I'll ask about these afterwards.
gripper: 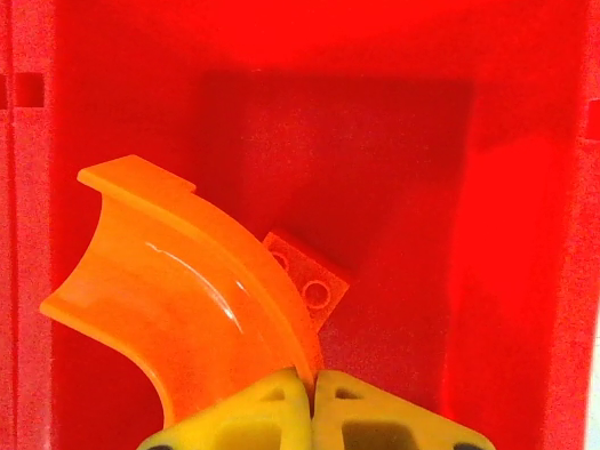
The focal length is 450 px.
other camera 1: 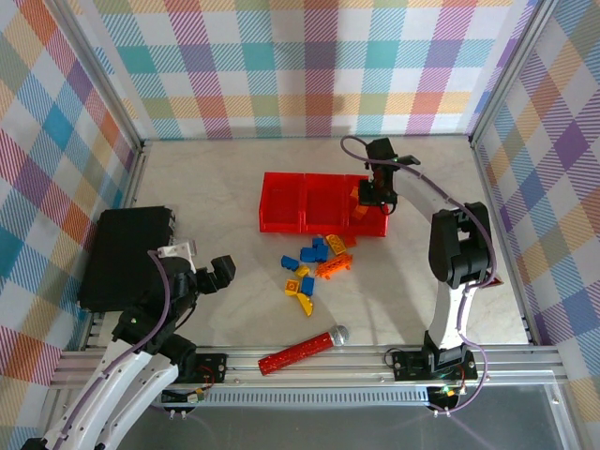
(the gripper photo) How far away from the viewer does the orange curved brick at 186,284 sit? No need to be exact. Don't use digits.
Ninety-four millimetres.
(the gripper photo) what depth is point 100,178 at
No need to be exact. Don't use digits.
Seventy-six millimetres.
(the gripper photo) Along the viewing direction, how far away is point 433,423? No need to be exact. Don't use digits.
Sixty-eight millimetres.
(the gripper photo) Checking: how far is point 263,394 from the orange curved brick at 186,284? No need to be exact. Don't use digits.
Twenty-nine millimetres.
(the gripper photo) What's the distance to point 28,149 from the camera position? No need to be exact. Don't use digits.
Ninety-three millimetres.
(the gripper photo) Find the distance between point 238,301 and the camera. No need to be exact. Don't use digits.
Ninety-three millimetres.
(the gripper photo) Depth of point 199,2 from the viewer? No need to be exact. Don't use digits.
One hundred five millimetres.
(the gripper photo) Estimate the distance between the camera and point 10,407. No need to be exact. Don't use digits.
Ninety-nine millimetres.
